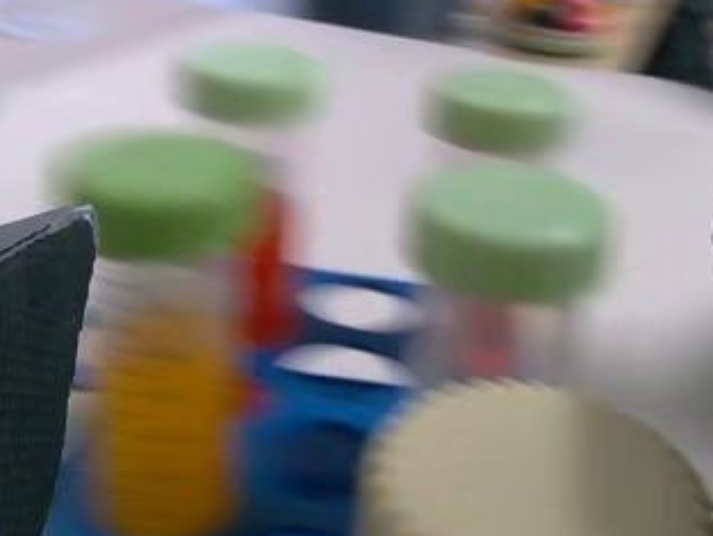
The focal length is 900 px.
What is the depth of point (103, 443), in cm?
17.1
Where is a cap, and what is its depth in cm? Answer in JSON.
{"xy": [500, 231], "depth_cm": 14.9}
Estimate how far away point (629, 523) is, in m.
0.088
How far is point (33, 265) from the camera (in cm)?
8.3
